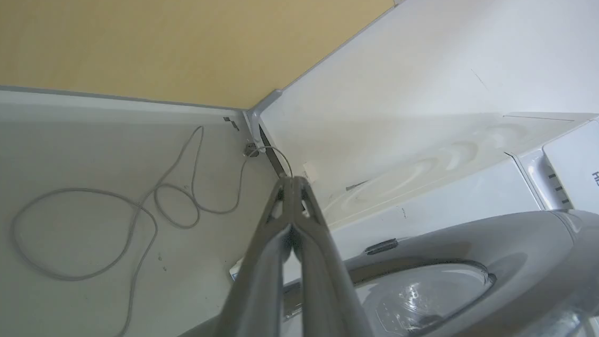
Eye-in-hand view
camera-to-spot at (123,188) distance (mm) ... 648
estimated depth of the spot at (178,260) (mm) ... 674
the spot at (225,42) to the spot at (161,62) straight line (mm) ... 161
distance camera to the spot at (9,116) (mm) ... 519
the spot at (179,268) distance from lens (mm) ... 667
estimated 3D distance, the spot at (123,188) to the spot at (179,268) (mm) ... 250
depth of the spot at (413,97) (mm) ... 935
